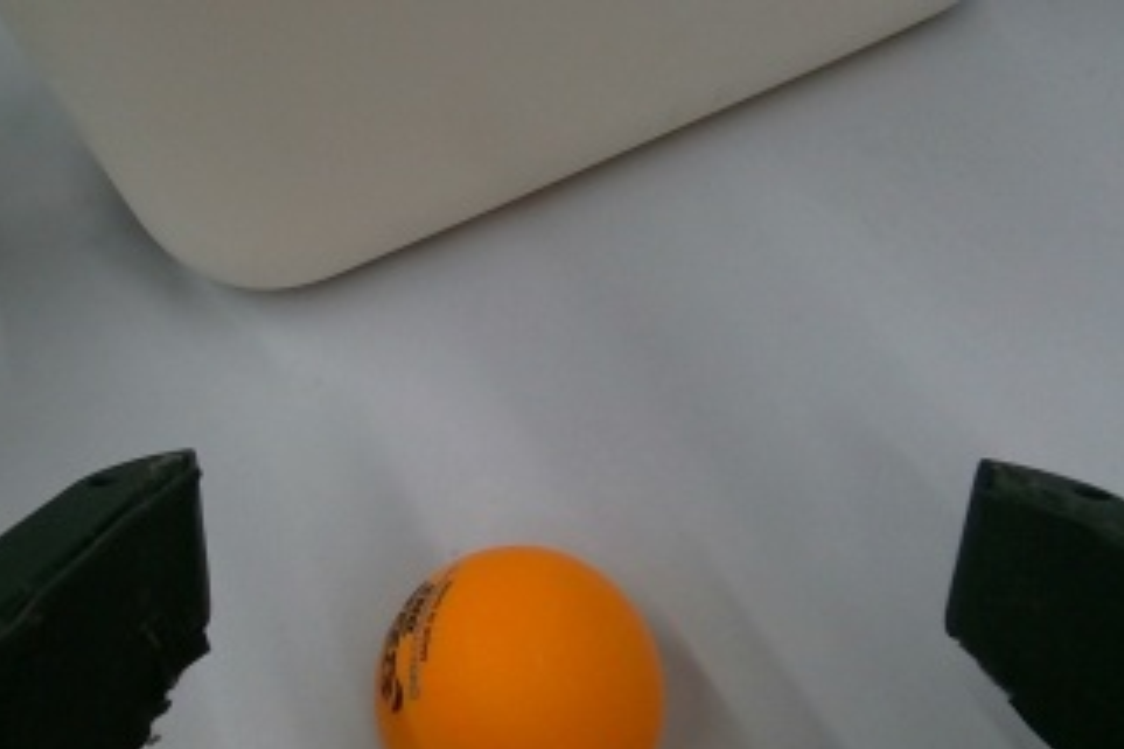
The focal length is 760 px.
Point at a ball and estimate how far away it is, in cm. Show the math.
Pixel: (519, 666)
Endpoints: (376, 693), (663, 693)
Span in the image = 663 - 376 = 287 px
Physical span: about 3.8 cm
Depth = focal length * physical span / span in the image = 760 * 3.8 / 287 = 10.1 cm
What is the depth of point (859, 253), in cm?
17.4
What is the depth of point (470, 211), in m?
0.178
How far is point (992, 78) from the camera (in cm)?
20.3
